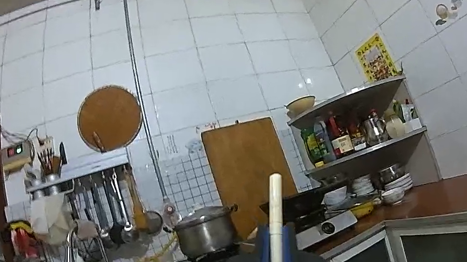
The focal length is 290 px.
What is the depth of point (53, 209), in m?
1.02
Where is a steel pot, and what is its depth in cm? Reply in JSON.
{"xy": [204, 232], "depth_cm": 104.9}
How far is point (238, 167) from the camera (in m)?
1.55
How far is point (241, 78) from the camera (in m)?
1.72
